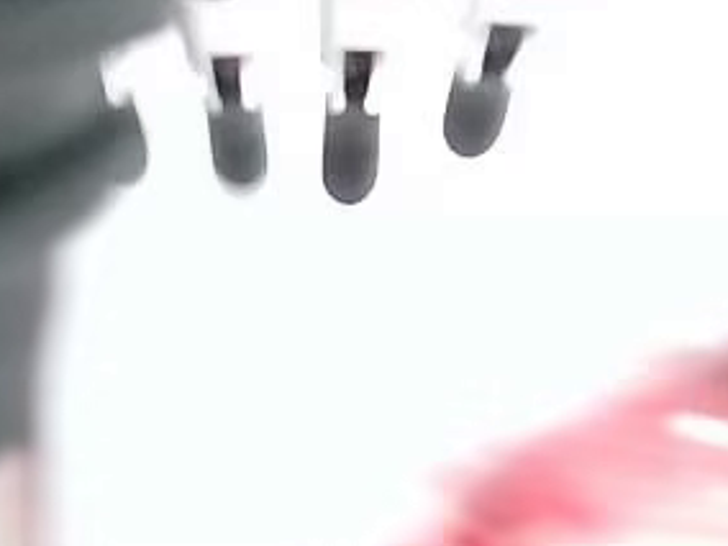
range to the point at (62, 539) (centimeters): 24.8
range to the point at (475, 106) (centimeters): 18.9
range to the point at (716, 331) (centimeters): 25.9
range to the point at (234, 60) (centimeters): 15.9
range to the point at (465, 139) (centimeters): 19.9
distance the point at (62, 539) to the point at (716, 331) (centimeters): 21.3
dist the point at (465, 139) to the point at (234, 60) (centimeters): 6.3
